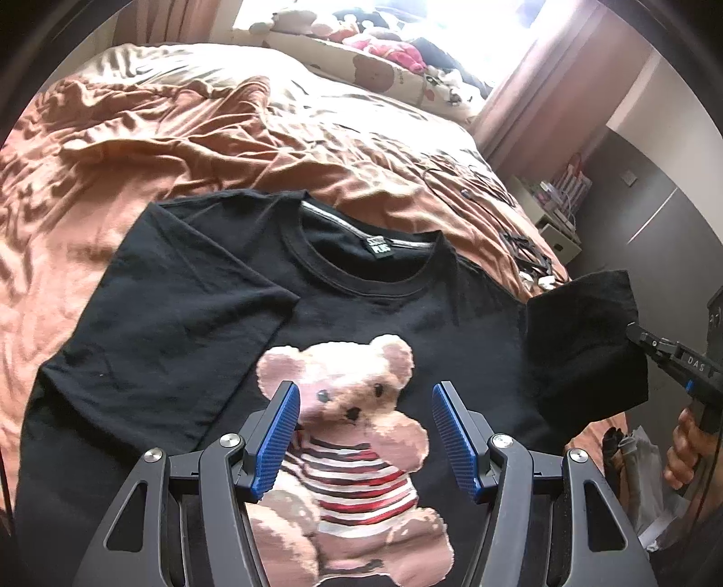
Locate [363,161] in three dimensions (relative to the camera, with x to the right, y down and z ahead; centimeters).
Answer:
(0.0, -25.4, 41.8)

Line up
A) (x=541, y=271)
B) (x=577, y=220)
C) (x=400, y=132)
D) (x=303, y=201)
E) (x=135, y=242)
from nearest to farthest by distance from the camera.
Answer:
(x=135, y=242)
(x=303, y=201)
(x=541, y=271)
(x=400, y=132)
(x=577, y=220)

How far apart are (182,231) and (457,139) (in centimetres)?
99.9

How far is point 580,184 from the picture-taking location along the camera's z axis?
1.04m

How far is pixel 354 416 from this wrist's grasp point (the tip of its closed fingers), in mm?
90

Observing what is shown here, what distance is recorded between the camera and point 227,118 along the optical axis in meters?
0.32

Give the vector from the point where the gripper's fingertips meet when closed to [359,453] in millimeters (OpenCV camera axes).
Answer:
(-3, 72, 63)

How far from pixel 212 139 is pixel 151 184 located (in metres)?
0.11

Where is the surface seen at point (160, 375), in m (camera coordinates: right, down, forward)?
(-0.149, 0.046, 0.160)

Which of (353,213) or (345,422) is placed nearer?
(345,422)

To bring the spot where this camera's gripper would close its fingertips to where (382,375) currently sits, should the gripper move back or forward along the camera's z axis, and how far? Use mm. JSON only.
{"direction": "forward", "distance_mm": 100}

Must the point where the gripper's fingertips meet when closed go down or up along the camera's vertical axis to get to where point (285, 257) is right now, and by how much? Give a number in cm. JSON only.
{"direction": "up", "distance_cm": 9.0}

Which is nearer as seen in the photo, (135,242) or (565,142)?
(135,242)

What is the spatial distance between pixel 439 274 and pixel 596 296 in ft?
0.67

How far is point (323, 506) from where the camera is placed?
15.6cm

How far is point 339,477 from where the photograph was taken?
6.87 inches

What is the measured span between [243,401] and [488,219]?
52.2 cm

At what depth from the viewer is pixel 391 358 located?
0.25 meters

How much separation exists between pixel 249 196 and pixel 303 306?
0.14m

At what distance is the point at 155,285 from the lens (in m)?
0.19

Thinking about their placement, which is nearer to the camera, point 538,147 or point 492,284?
point 492,284

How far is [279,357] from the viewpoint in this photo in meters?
0.21

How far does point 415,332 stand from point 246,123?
388mm

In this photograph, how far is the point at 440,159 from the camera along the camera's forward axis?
0.59 m

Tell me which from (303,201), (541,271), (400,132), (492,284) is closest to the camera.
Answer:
(303,201)

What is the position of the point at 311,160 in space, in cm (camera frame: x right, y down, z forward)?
(-6.5, -18.9, 30.5)

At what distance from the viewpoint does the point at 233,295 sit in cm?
22.2
